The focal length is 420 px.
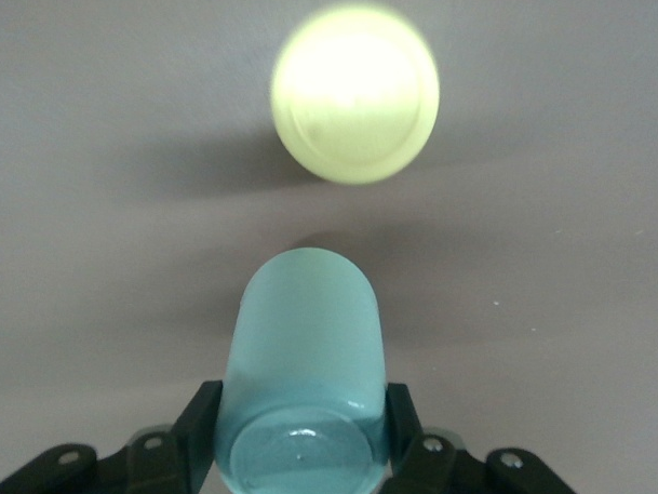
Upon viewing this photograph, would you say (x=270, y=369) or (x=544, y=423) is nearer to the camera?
(x=270, y=369)

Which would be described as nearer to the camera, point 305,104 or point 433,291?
point 305,104

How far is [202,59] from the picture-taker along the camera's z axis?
20.8 cm

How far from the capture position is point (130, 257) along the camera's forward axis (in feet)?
0.787

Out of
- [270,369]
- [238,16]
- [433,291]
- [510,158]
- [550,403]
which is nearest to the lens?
[270,369]

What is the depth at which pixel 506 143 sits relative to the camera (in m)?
0.223

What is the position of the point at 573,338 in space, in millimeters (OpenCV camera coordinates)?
(156, 58, 261)

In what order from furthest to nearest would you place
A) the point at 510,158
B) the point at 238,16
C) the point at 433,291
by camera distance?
the point at 433,291
the point at 510,158
the point at 238,16

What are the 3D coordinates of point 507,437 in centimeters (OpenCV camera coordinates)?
(12.4, 13.2, 28.5)

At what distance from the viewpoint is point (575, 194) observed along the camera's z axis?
0.761ft

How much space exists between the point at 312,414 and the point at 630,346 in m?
0.244

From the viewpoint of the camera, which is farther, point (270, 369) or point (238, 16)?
point (238, 16)

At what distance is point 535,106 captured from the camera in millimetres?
217

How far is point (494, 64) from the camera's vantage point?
0.692ft

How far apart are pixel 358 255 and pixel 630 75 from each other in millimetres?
171

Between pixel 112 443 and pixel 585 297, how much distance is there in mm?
321

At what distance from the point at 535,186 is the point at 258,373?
7.24 inches

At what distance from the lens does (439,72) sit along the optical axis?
0.212 metres

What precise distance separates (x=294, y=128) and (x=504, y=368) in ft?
0.701

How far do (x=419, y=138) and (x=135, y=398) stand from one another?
0.242m

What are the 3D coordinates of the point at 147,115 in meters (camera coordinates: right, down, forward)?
(-0.093, -0.068, 0.216)

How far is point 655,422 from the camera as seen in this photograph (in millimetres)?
283

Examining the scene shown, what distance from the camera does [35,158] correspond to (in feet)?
0.728
